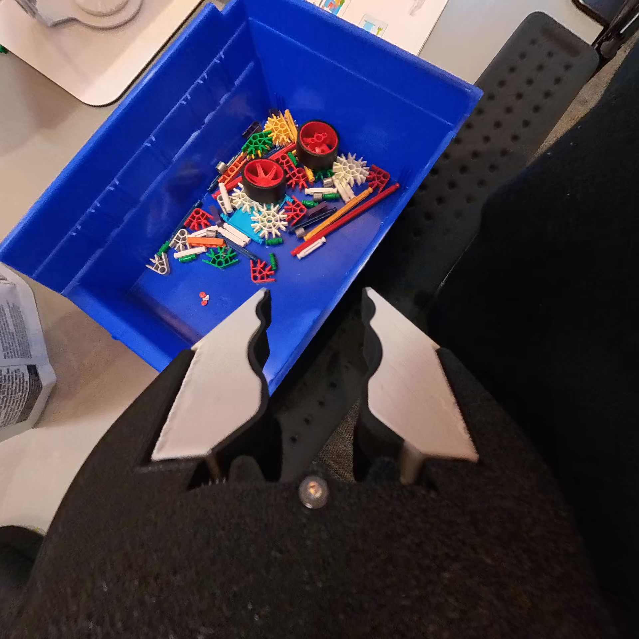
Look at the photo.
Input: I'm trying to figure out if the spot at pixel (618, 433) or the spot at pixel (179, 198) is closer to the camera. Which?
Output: The spot at pixel (618, 433).
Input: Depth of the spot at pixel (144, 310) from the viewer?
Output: About 27.4 cm.
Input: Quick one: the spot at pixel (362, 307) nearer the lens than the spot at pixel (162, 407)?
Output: Nope.
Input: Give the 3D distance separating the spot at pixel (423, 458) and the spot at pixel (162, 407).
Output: About 6.7 cm.
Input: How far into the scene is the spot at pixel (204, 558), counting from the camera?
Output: About 4.3 cm.
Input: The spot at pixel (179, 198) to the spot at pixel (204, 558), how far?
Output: About 30.0 cm.
